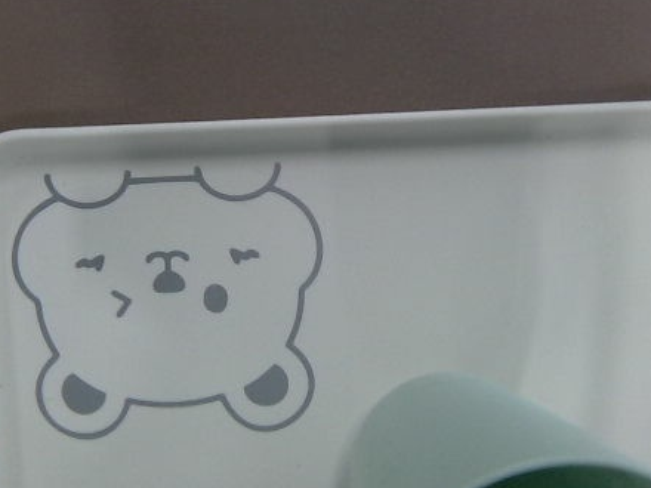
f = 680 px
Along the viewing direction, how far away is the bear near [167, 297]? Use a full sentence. The camera is separated from the bear near [167, 297] by 227 mm.
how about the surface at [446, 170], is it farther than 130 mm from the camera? yes
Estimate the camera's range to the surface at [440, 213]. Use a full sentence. The surface at [440, 213] appears at a camera distance of 228 mm.
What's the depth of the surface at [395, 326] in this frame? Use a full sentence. The surface at [395, 326] has a depth from the camera of 232 mm.
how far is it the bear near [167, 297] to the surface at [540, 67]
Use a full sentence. The vector from the bear near [167, 297] to the surface at [540, 67] has a length of 145 mm.
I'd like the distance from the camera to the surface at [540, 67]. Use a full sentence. The camera sees the surface at [540, 67] at a depth of 227 mm.
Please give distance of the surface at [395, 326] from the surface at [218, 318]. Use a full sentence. The vector from the surface at [395, 326] to the surface at [218, 318] has a length of 59 mm.
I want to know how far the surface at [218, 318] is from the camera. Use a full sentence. The surface at [218, 318] has a depth from the camera of 229 mm.
